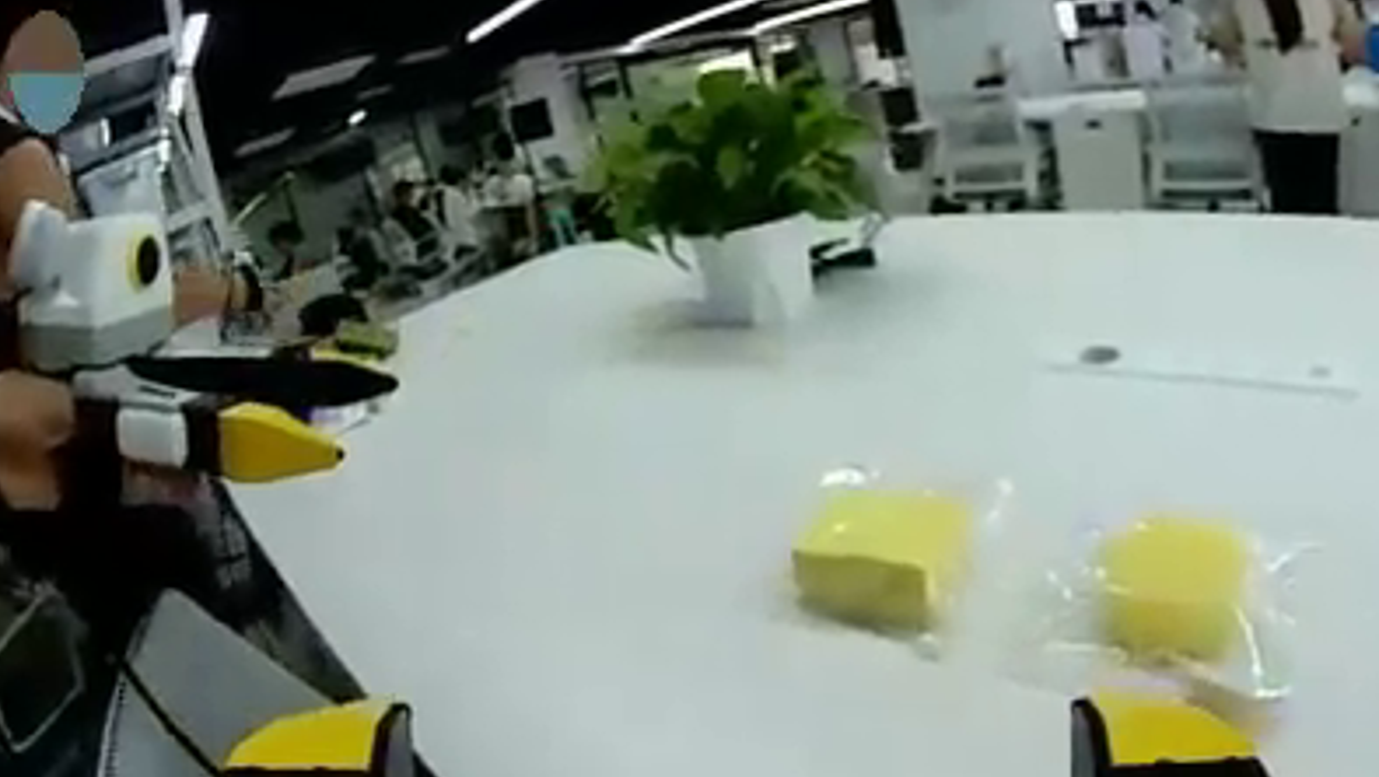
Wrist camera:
**Looking at the picture, what's the actual width of the square pale-yellow silicone block at (880, 558)?
A. 134 mm B. 94 mm**
B.

**Which one's further back, the plant at (740, 155) or the square pale-yellow silicone block at (880, 558)?
A. the square pale-yellow silicone block B. the plant**
B.

